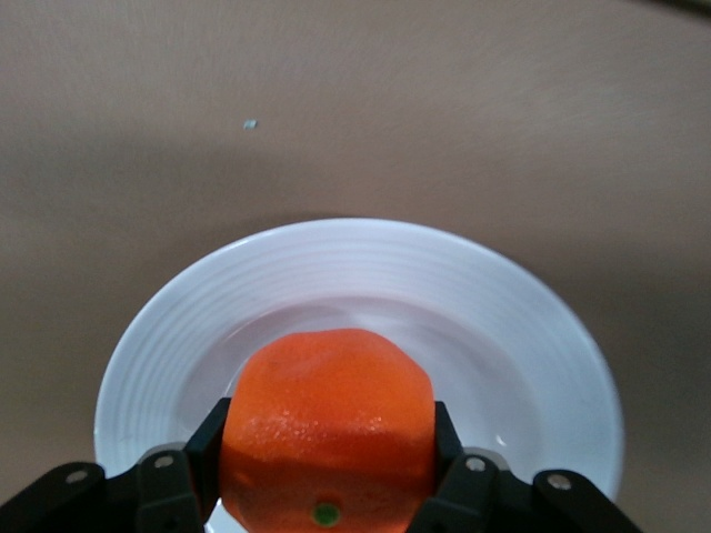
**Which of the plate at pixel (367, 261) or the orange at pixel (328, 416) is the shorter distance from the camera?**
It looks like the orange is nearer.

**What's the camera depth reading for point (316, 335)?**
It's about 150 mm away.

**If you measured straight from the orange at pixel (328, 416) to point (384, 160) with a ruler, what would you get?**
Just about 102 mm.

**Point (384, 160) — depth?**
About 173 mm.

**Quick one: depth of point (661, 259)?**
I'd say 181 mm.

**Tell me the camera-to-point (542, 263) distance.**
The depth is 184 mm.

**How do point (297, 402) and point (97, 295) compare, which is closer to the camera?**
That's point (297, 402).

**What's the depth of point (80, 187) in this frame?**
Roughly 179 mm.

